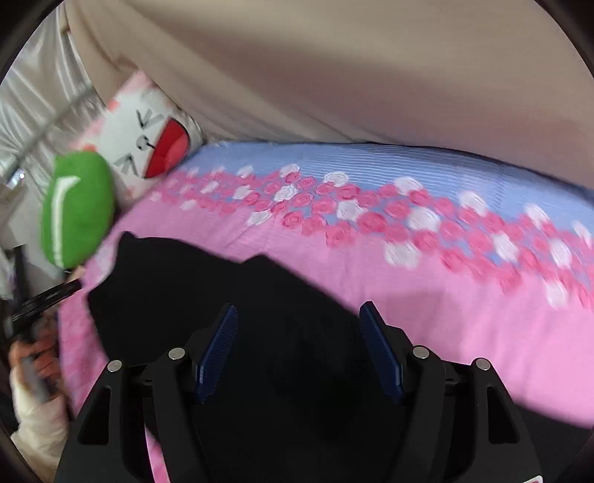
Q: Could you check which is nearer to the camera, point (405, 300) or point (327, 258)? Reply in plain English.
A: Point (405, 300), I think.
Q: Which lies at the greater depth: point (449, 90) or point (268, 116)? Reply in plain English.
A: Point (268, 116) is further away.
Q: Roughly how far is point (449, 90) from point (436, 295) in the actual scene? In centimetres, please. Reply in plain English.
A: It's about 20.5 centimetres.
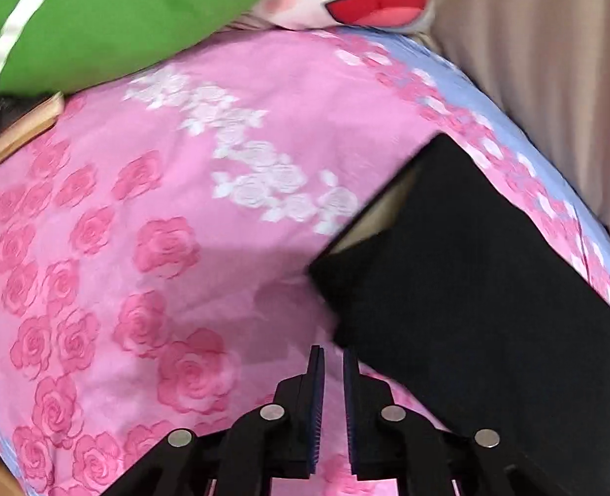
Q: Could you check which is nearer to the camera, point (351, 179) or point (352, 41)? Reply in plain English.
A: Point (351, 179), I think.
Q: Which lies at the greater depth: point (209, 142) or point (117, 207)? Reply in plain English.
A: Point (209, 142) is further away.
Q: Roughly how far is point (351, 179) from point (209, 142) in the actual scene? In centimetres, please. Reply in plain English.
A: It's about 10.4 centimetres.
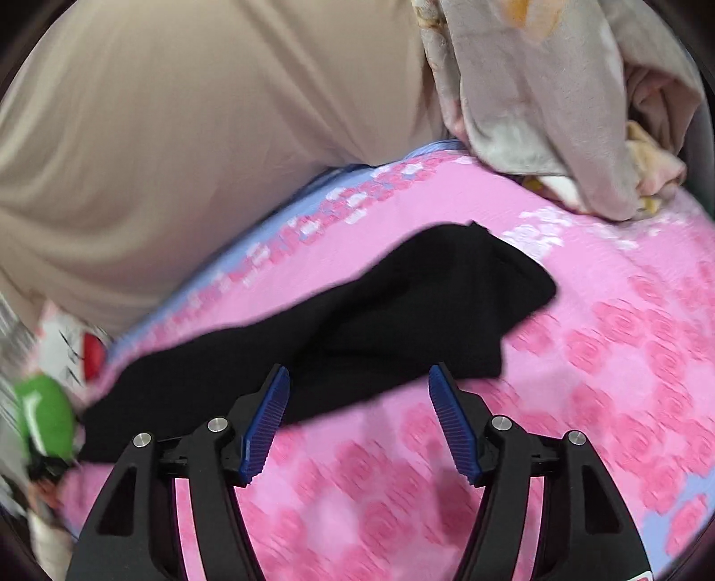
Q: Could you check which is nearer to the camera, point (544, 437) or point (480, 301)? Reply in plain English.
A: Point (544, 437), I think.
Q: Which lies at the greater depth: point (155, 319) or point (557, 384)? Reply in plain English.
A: Point (155, 319) is further away.
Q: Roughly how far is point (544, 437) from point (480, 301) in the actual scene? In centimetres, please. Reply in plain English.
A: It's about 11.5 centimetres.
